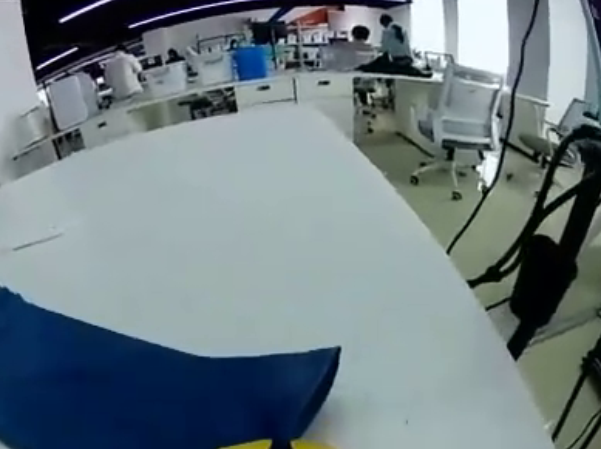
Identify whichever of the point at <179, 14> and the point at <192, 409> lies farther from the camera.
the point at <179, 14>
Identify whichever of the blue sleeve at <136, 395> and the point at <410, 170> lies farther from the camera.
the point at <410, 170>
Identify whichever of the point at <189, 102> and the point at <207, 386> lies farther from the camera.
the point at <189, 102>
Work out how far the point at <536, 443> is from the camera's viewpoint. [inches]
4.9 in
